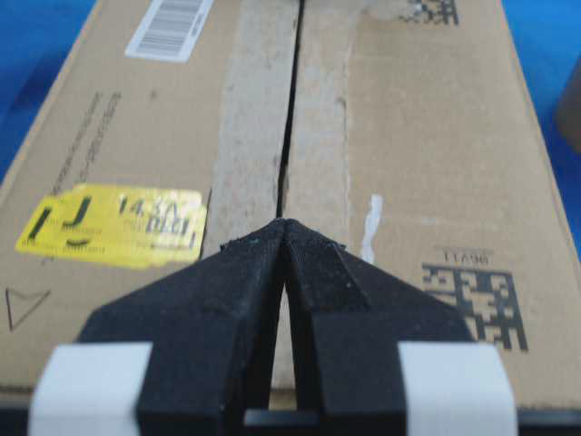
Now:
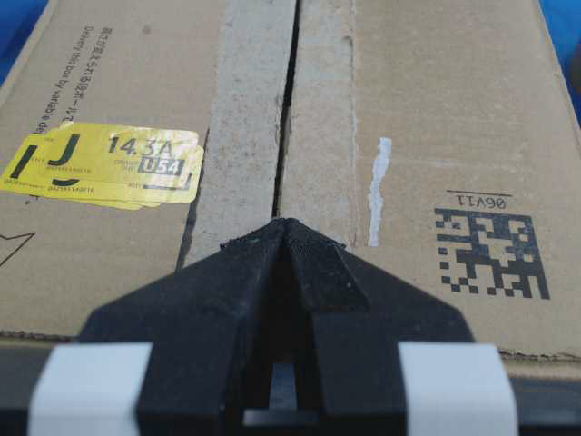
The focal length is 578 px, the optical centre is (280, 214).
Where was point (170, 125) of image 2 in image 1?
[175, 186]
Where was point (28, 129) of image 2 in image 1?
[43, 192]
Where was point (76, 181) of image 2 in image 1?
[89, 241]
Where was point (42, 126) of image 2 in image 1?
[56, 189]
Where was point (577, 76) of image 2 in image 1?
[563, 124]
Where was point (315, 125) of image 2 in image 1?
[310, 187]
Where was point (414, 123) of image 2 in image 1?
[402, 184]
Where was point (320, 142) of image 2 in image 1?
[315, 203]
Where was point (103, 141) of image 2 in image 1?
[114, 202]
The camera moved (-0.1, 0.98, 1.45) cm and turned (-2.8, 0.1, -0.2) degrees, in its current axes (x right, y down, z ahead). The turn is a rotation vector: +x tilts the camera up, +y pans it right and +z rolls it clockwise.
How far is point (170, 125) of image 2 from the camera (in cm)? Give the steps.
Match in image 1: (175, 186)
Lens distortion: small
With the camera's turn undone = (175, 186) rotated by (2.8, -0.1, 0.2) degrees = (174, 157)
Shift in y = 157 − 125 = 32 px
Pixels from centre = 157 − 214 = -57 px
Depth = (focal length × move down − pixels from centre × move ahead) / shift = (578 × 0.98 − (-57) × 1.45) / 32 = (566.44 − (-82.65)) / 32 = 649.09 / 32 = 20.3 cm
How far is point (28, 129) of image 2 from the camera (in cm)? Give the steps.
Match in image 1: (43, 192)
Lens distortion: small
With the camera's turn undone = (43, 192) rotated by (2.8, -0.1, 0.2) degrees = (41, 163)
Shift in y = 163 − 129 = 34 px
Pixels from centre = 163 − 214 = -51 px
Depth = (focal length × move down − pixels from centre × move ahead) / shift = (578 × 0.98 − (-51) × 1.45) / 34 = (566.44 − (-73.95)) / 34 = 640.39 / 34 = 18.8 cm
